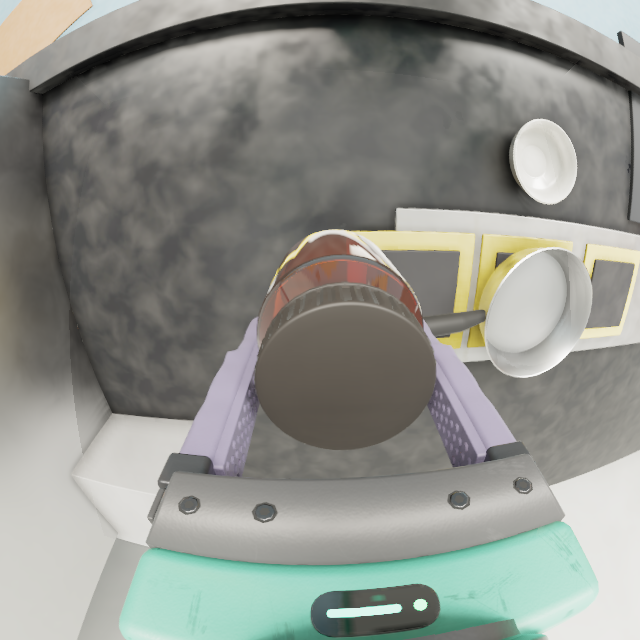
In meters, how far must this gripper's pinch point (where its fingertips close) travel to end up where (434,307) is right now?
0.229

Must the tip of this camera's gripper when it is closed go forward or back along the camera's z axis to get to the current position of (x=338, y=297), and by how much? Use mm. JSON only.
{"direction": "back", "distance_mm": 81}

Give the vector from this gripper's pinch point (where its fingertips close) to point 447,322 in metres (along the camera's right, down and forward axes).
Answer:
(0.118, -0.002, 0.132)

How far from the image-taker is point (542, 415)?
463 millimetres

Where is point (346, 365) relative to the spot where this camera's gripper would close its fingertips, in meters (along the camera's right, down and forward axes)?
(-0.001, 0.009, -0.075)

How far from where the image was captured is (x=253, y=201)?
32.7 centimetres

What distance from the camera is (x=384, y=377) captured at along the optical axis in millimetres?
94

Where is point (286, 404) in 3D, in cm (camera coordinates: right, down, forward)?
(-1.1, 2.7, 9.9)

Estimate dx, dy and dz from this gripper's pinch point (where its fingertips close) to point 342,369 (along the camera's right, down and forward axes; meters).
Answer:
(-0.002, 0.010, -0.075)

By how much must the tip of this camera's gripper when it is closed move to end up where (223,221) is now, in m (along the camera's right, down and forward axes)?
(-0.117, -0.115, 0.168)

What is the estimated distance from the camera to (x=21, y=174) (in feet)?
0.818

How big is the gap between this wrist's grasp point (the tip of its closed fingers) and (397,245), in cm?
20.1

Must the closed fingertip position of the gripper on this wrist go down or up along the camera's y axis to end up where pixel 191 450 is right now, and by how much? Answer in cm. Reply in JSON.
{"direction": "down", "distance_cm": 3.1}

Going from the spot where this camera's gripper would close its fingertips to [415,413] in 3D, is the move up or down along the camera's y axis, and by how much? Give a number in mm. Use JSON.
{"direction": "down", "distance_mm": 27}

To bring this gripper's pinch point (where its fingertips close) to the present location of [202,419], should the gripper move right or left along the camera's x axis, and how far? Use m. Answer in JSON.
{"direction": "left", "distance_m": 0.045}

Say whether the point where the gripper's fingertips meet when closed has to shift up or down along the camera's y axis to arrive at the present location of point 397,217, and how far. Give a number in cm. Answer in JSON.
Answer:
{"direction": "up", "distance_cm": 11.5}

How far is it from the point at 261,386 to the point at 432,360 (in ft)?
0.174

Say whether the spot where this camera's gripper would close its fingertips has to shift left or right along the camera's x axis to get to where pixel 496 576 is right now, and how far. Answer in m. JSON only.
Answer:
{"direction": "right", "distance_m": 0.019}

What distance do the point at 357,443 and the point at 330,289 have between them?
55 mm

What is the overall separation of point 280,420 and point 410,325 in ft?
0.171
